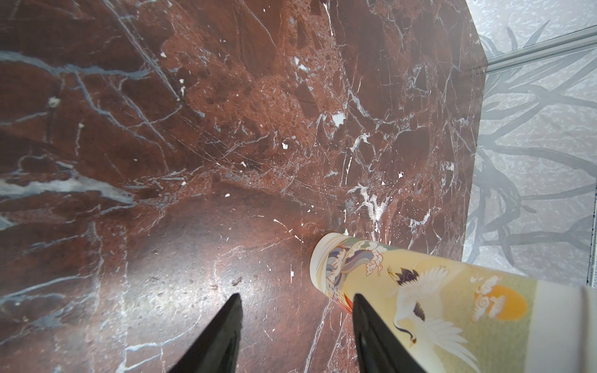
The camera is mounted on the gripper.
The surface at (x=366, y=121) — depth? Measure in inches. That's 10.3 inches.
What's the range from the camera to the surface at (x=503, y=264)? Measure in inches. It's about 22.0 inches away.
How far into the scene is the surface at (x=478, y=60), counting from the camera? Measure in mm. About 540 millimetres.
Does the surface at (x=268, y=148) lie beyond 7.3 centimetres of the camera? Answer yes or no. yes
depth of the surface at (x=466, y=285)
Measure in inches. Somewhere near 4.9 inches.
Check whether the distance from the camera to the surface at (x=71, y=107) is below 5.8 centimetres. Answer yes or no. no
